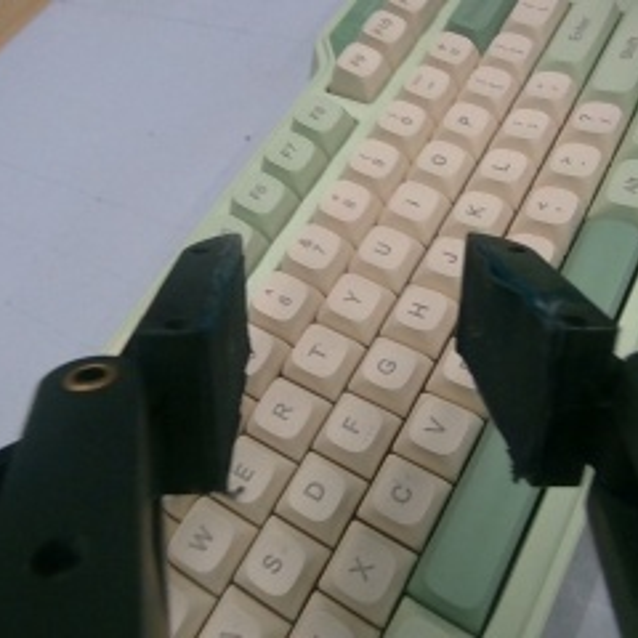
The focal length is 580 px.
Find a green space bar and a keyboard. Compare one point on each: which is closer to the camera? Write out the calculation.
Green space bar: pixel (455, 583), depth ≈ 12.7 cm
Keyboard: pixel (525, 120), depth ≈ 18.7 cm
Comparison: 12.7 < 18.7
Answer: green space bar
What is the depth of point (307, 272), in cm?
17.2
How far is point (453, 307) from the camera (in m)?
0.16
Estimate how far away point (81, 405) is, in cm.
7.1
